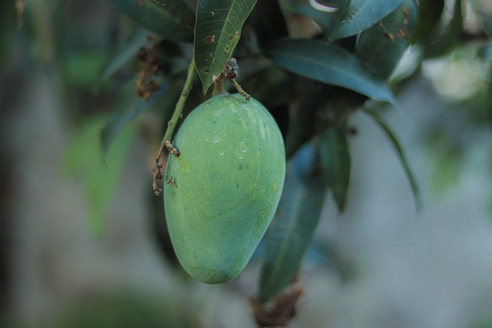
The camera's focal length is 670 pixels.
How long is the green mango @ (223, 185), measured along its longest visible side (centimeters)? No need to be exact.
11
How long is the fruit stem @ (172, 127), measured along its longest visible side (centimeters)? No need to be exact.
8
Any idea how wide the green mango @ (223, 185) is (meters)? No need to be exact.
0.07
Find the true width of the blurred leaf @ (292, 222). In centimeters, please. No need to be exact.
3
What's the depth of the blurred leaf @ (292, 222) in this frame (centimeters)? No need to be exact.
54
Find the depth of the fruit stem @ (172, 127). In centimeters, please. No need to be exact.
38
